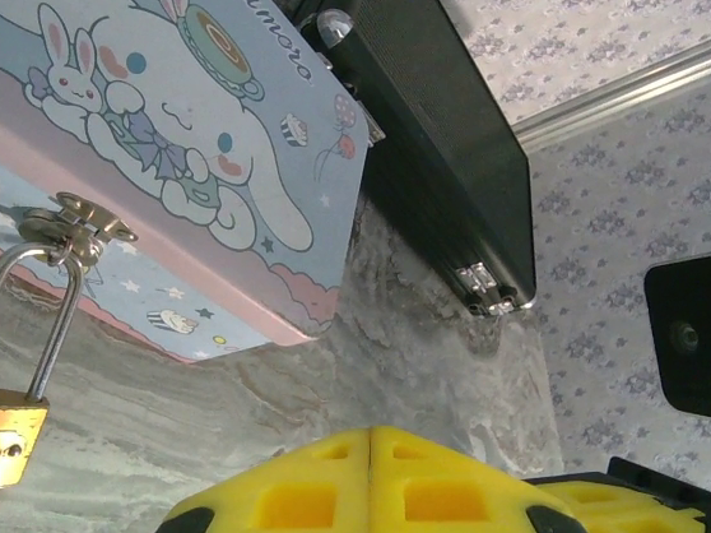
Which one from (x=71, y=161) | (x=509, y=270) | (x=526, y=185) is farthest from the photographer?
(x=526, y=185)

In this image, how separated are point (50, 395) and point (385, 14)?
0.955 feet

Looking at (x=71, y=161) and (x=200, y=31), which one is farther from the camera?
(x=200, y=31)

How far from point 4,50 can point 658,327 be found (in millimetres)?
186

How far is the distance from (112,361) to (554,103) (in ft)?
2.553

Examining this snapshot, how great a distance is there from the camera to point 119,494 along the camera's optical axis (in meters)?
0.182

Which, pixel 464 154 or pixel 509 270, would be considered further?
pixel 509 270

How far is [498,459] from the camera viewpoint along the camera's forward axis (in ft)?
1.453

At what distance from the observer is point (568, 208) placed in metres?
0.763

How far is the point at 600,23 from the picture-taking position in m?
0.647

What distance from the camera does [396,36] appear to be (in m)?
0.336

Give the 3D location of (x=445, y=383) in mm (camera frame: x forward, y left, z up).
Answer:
(402, -72, -94)

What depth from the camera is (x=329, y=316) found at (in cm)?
18.8

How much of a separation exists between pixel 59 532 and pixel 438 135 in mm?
303

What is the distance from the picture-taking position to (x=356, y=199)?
22.2 cm

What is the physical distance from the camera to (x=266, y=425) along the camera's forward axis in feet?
0.807

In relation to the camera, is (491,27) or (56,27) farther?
(491,27)

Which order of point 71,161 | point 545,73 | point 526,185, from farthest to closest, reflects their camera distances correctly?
point 545,73, point 526,185, point 71,161

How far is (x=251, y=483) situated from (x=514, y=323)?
53.7cm

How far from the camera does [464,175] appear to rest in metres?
0.372

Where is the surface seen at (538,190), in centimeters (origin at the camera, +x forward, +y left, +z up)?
(80.2, -29.5, 12.2)

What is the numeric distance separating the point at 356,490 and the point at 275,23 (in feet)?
0.637

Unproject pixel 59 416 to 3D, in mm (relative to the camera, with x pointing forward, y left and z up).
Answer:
(173, 103, -52)
